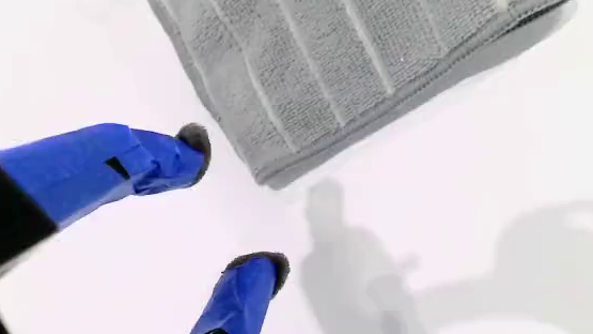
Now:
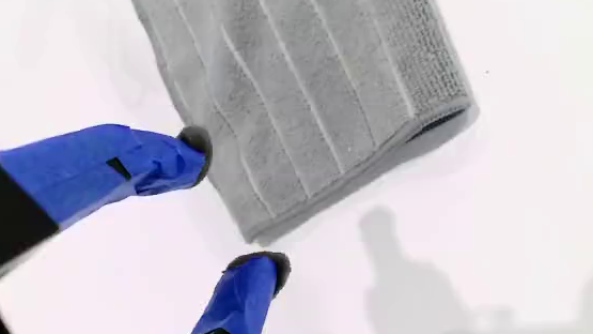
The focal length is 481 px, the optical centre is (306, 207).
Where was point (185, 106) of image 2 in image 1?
[169, 13]
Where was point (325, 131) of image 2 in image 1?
[368, 36]
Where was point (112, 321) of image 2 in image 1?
[84, 285]
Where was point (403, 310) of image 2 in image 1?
[456, 258]
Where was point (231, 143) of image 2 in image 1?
[236, 59]
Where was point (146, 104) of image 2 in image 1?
[114, 13]
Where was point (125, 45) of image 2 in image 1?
out of view
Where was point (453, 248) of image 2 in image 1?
[523, 182]
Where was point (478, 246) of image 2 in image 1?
[555, 178]
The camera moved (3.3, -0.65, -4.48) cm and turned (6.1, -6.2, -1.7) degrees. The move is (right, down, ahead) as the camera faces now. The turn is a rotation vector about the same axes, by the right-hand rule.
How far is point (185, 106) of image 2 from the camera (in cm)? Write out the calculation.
Match in image 1: (169, 13)
Lens distortion: small
Without the rotation = (169, 13) rotated by (-6.1, 6.2, 1.7) degrees = (232, 71)
Parallax in x = 232 - 185 = 47 px
Pixels from centre = 232 - 306 = -74 px
Depth = (focal length * move right - pixels from centre * move ahead) / parallax = (481 * 3.3 - (-74) * (-4.48)) / 47 = (1587.3 - 331.52) / 47 = 1255.78 / 47 = 26.7 cm
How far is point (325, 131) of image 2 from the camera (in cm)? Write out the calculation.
Match in image 1: (368, 36)
Lens distortion: small
Without the rotation = (368, 36) rotated by (-6.1, 6.2, 1.7) degrees = (423, 92)
Parallax in x = 423 - 325 = 98 px
Pixels from centre = 423 - 306 = 117 px
Depth = (focal length * move right - pixels from centre * move ahead) / parallax = (481 * 3.3 - 117 * (-4.48)) / 98 = (1587.3 - (-524.16)) / 98 = 2111.46 / 98 = 21.5 cm
